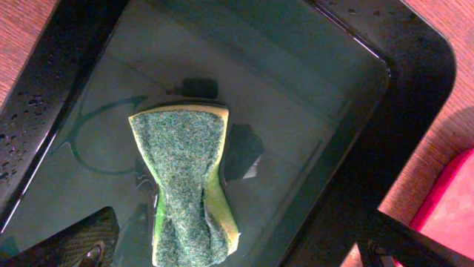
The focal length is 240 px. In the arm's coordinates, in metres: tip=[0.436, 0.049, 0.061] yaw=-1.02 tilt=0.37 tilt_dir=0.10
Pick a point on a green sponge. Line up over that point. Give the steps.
Green sponge: at (185, 178)
Going straight down, the gripper lands at: (221, 178)
Gap right in the image ≈ -0.021 m
Gap up in the image ≈ 0.006 m
Image right, in the arm's axes = (cos(yaw), sin(yaw)) = (cos(-1.02), sin(-1.02)) = (0.523, -0.852)
Image up, in the arm's axes = (-sin(yaw), cos(yaw)) = (0.852, 0.523)
Move = gap right × image right + gap up × image up = -0.021 × (0.523, -0.852) + 0.006 × (0.852, 0.523) = (-0.006, 0.021) m
New position = tip + move = (0.436, 0.049) + (-0.006, 0.021) = (0.430, 0.070) m
Distance to move = √((-0.006)² + 0.021²) = 0.022 m
Lined up already (within 0.02 m)? 0.022 ≥ 0.02, so no
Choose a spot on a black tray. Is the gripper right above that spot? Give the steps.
Black tray: at (385, 89)
Going straight down, the gripper lands at: (221, 178)
Gap right in the image ≈ 0.119 m
Gap up in the image ≈ 0.056 m
Image right, in the arm's axes = (cos(yaw), sin(yaw)) = (cos(-1.02), sin(-1.02)) = (0.523, -0.852)
Image up, in the arm's axes = (-sin(yaw), cos(yaw)) = (0.852, 0.523)
Move = gap right × image right + gap up × image up = 0.119 × (0.523, -0.852) + 0.056 × (0.852, 0.523) = (0.110, -0.072) m
New position = tip + move = (0.436, 0.049) + (0.110, -0.072) = (0.546, -0.023) m
Distance to move = √(0.110² + (-0.072)²) = 0.131 m
Lined up (within 0.02 m)? 0.131 ≥ 0.02, so no
